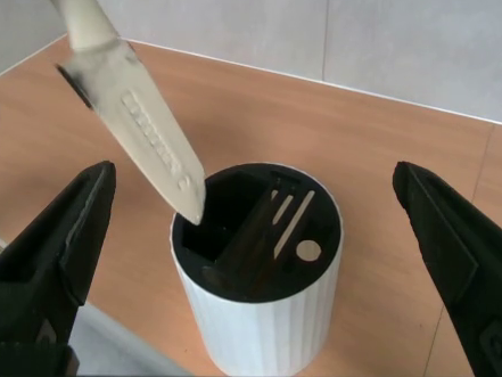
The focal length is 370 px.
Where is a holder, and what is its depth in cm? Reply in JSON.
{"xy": [265, 301], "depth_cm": 27.7}
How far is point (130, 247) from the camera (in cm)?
57.9
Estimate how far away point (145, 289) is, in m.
0.525
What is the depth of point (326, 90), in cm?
82.9
